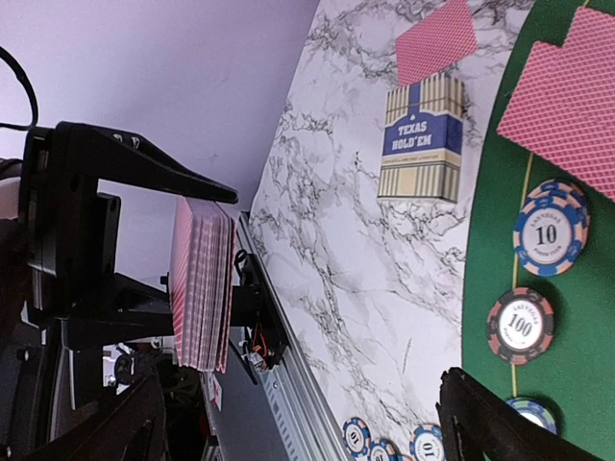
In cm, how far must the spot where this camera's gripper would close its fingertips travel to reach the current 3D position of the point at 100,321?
10.3

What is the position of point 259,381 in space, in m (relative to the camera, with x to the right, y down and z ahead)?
(-0.061, 0.237, 0.471)

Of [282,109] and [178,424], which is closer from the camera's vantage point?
[282,109]

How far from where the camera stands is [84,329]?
0.426 ft

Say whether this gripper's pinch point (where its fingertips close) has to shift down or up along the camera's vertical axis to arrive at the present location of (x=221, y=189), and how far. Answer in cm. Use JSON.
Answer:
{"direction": "up", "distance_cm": 6.9}

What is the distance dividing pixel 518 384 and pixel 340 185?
0.817 feet

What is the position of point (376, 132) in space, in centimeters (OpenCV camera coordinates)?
(7.1, -8.9, 29.4)

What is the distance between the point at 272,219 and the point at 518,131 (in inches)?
15.28

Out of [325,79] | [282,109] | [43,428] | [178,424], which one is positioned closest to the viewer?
[325,79]

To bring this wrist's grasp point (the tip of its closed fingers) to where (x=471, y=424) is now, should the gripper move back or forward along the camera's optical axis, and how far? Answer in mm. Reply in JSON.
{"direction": "back", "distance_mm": 21}

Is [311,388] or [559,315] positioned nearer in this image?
[559,315]

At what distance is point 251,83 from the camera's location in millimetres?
521

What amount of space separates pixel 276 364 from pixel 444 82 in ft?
1.272

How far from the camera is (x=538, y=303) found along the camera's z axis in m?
0.134

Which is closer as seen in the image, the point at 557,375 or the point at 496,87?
the point at 557,375

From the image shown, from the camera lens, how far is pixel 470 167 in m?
0.196

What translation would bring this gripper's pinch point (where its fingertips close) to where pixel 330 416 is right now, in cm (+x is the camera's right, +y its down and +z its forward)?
(3.0, 14.0, 20.6)

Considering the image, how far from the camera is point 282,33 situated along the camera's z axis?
0.488m

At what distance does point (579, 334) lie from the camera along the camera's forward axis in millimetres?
117

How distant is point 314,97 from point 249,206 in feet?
0.961

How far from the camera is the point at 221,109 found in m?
0.531

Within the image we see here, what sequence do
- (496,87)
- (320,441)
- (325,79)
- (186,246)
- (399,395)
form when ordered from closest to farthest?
(186,246), (496,87), (399,395), (320,441), (325,79)

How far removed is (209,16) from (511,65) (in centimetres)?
45.2

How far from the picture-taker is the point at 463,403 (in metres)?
0.077

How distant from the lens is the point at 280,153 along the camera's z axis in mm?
505

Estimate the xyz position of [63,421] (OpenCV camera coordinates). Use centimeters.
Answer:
(-375.3, 307.2, 371.2)

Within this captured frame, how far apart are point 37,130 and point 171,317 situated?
0.110m
